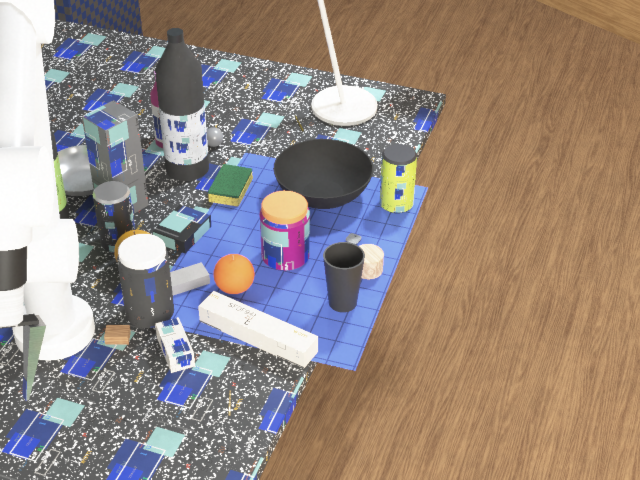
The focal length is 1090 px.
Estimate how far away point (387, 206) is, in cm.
209.8
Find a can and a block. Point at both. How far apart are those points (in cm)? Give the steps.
Can: pixel (113, 212), depth ≈ 194.8 cm
Block: pixel (117, 334), depth ≈ 182.7 cm
Difference across the image ≈ 20.9 cm
Depth difference = 194.8 - 182.7 = 12.1 cm
Total distance = √(difference across the image² + depth difference²) = √(20.9² + 12.1²) = 24.1 cm
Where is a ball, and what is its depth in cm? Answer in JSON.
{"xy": [214, 137], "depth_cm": 224.7}
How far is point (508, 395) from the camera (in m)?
2.71
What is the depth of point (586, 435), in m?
2.61
